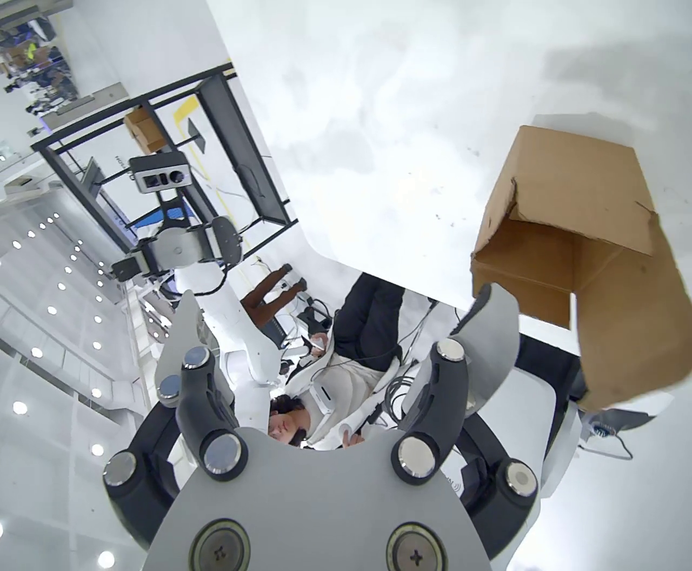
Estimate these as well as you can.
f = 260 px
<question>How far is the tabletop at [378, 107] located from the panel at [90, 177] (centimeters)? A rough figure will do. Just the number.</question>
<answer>252</answer>
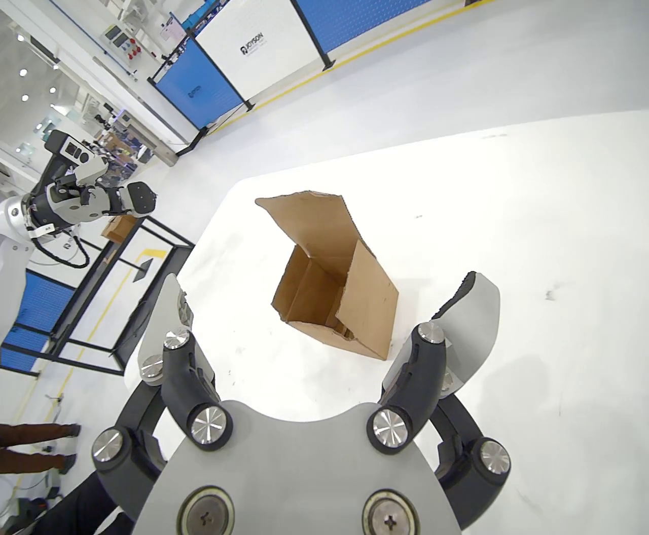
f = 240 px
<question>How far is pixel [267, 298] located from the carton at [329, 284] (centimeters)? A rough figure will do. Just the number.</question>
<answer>14</answer>
